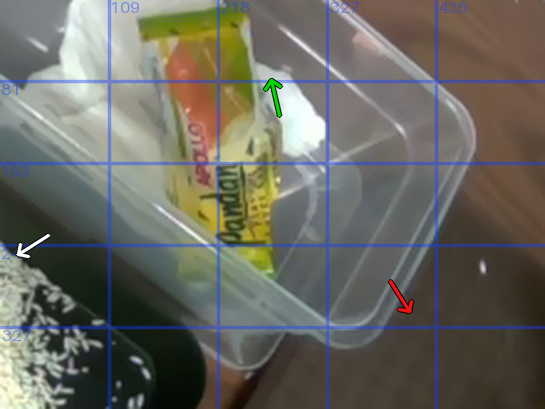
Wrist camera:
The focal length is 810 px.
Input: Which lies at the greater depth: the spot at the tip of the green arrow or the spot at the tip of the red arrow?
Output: The spot at the tip of the red arrow
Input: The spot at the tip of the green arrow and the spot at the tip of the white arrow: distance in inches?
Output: About 6.0 inches
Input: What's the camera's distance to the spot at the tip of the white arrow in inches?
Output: About 14.9 inches
